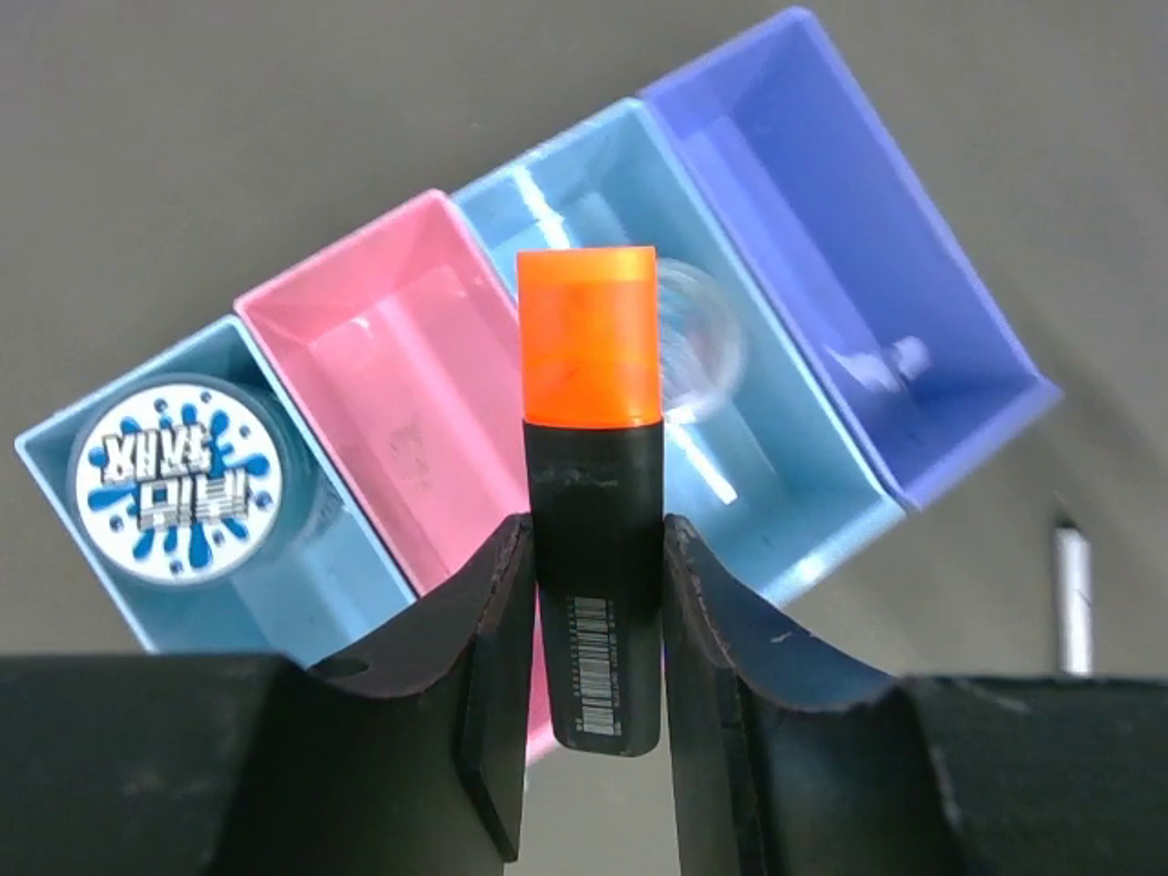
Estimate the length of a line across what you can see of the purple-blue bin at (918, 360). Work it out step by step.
True span ≈ 17.1 cm
Edge pixels: (718, 48), (986, 459)
Apparent span = √((986 - 718)² + (459 - 48)²) = 491 px
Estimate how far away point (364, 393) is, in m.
0.286
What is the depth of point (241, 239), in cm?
28.6
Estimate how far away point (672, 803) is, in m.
0.299
